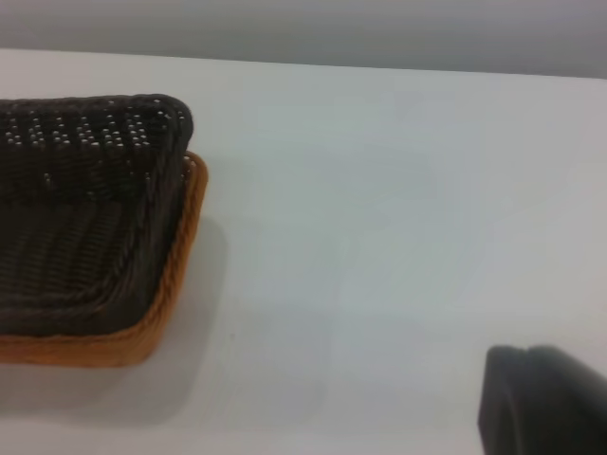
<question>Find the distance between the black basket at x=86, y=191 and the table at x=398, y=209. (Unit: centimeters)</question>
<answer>28.2 centimeters.</answer>
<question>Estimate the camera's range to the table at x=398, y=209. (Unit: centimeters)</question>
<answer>53.5 centimeters.</answer>
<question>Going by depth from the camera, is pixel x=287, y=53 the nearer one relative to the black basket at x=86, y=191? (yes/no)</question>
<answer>No.</answer>
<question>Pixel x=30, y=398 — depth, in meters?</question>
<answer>0.420 meters.</answer>
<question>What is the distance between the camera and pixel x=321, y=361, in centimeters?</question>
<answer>43.9 centimeters.</answer>
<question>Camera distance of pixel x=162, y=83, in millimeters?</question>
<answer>662 millimeters.</answer>
